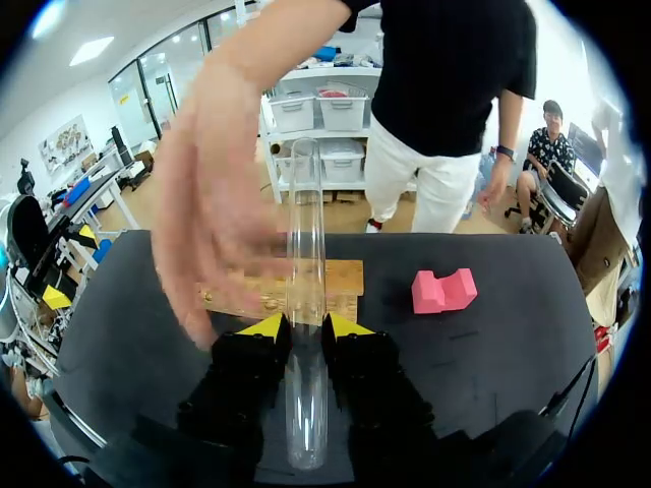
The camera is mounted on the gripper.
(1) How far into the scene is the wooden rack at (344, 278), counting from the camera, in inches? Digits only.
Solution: 7.4
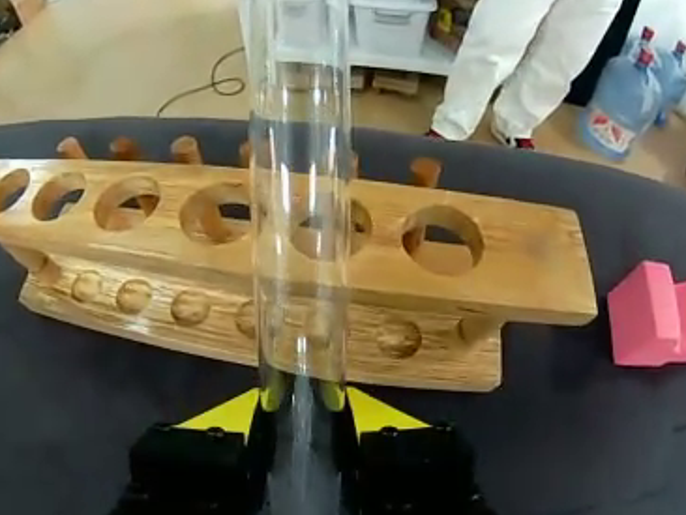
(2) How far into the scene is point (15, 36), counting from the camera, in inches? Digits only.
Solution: 79.8
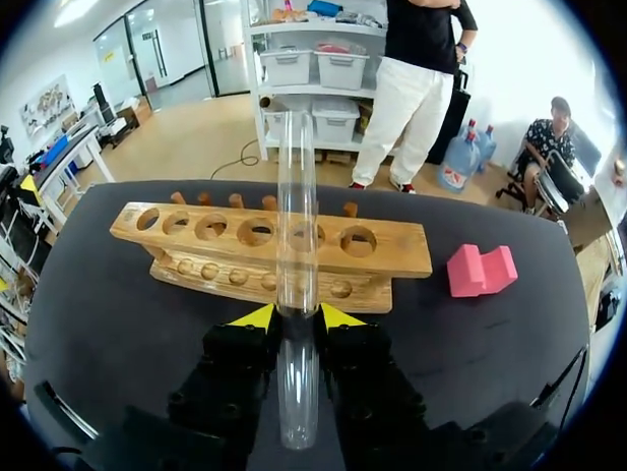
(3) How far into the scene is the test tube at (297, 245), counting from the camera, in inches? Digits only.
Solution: 3.9
